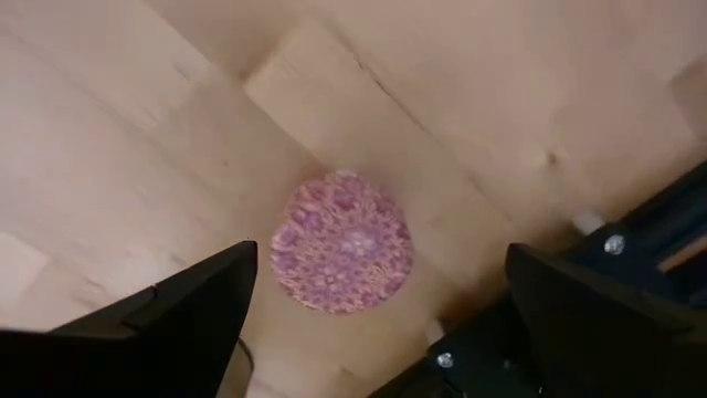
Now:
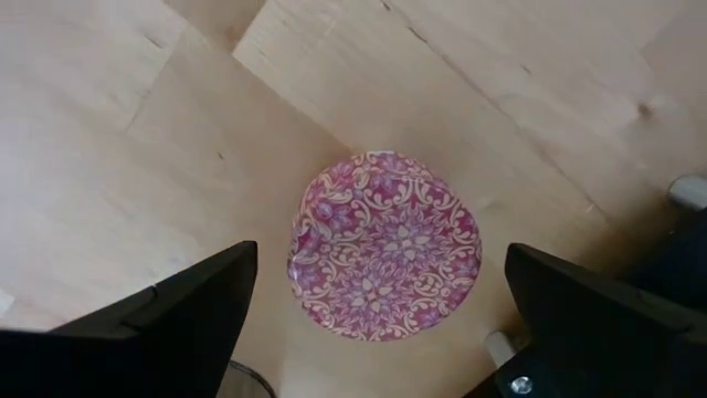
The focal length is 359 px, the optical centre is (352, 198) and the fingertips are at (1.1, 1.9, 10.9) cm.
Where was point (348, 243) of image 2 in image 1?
[316, 239]
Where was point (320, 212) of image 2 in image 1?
[297, 216]
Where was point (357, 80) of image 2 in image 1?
[335, 116]
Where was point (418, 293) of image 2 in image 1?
[365, 280]
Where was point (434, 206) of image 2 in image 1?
[378, 218]
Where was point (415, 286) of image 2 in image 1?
[364, 275]
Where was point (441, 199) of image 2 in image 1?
[383, 214]
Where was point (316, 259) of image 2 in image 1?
[292, 249]
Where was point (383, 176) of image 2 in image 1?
[344, 194]
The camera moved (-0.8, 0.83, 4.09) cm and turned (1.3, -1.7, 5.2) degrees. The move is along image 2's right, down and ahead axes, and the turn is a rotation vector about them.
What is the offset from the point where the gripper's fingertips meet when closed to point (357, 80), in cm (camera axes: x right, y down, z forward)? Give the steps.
Match in image 1: (335, 116)
Lens distortion: small
Without the rotation = (335, 116) rotated by (-1.3, 1.7, -5.2) degrees = (339, 126)
Parallax in y = 126 − 80 = 46 px
Pixels from centre = 126 − 198 = -72 px
Depth = (focal length × move down − pixels from centre × move ahead) / parallax = (359 × 0.83 − (-72) × 4.09) / 46 = (297.97 − (-294.48)) / 46 = 592.45 / 46 = 12.9 cm
Right of the camera = (x − centre x) × depth / focal length = (357 − 352) × 12.9 / 359 = 0.2 cm
Down from the camera = (y − centre y) × depth / focal length = (80 − 198) × 12.9 / 359 = -4.2 cm
Offset = (right, down, depth) − fingertips = (0.2, -4.2, 12.9) − (1.1, 1.9, 10.9) = (-0.9, -6.1, 2.0) cm
Is that point where the fingertips would close? no
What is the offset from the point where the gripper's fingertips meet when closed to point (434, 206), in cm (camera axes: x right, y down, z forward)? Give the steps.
Match in image 1: (378, 218)
Lens distortion: small
Without the rotation = (378, 218) rotated by (-1.3, 1.7, -5.2) degrees = (391, 223)
Parallax in x = 391 − 434 = -43 px
Pixels from centre = 391 − 352 = 39 px
Depth = (focal length × move right − pixels from centre × move ahead) / parallax = (359 × (-0.8) − 39 × 4.09) / (-43) = (-287.2 − 159.51) / (-43) = -446.71 / (-43) = 10.4 cm
Right of the camera = (x − centre x) × depth / focal length = (434 − 352) × 10.4 / 359 = 2.4 cm
Down from the camera = (y − centre y) × depth / focal length = (206 − 198) × 10.4 / 359 = 0.2 cm
Offset = (right, down, depth) − fingertips = (2.4, 0.2, 10.4) − (1.1, 1.9, 10.9) = (1.3, -1.7, -0.5) cm
Is that point where the fingertips would close? maybe
